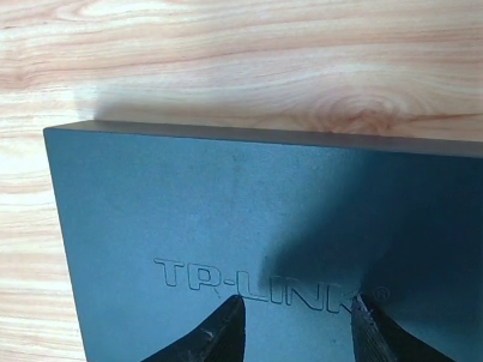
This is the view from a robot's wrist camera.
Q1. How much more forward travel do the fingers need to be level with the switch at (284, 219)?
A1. 0.7 in

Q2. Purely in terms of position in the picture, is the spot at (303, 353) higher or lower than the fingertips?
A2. lower

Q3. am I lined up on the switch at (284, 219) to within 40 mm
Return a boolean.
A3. true

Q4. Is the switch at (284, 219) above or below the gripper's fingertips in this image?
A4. above

